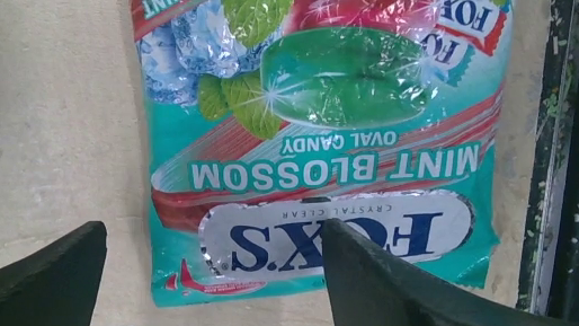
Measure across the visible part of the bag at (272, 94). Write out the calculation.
Actual span ≈ 11.5 cm
Endpoints: (147, 94), (500, 94)
Span in pixels = 500 - 147 = 353 px
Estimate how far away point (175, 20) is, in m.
0.128
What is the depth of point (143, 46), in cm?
13.5
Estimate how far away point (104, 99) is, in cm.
15.9
